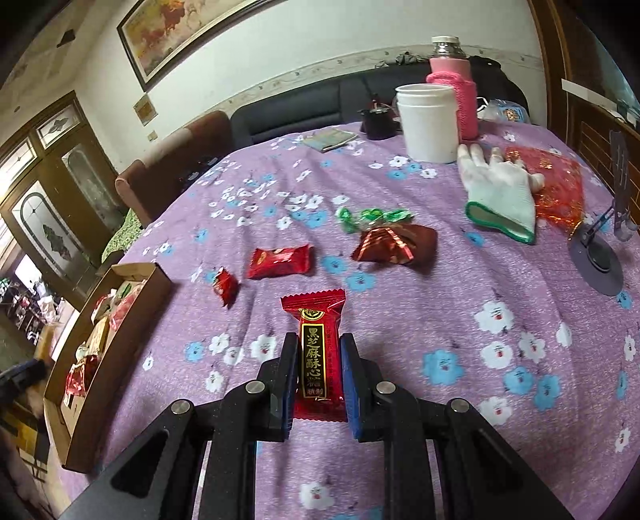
Query: For this image, determine the depth of point x=327, y=106. Report lengths in cm. Round it.
Result: about 114 centimetres
Query: Check: point x=321, y=479 nearer than 7 centimetres to camera? Reply YES or NO.
Result: NO
Query: Measure how far point x=321, y=479 and point x=327, y=106 are from each other. Report lengths in cm. Round it.
Result: about 149 centimetres
Query: Judge whether point x=500, y=313 lies more than 30 centimetres away from the camera. Reply YES or NO.
Result: NO
Query: Depth check: which is nearer the camera, point x=471, y=202 or point x=313, y=120?
Result: point x=471, y=202
Query: Range to point x=306, y=187, in cm? Round it.
Result: about 32 centimetres
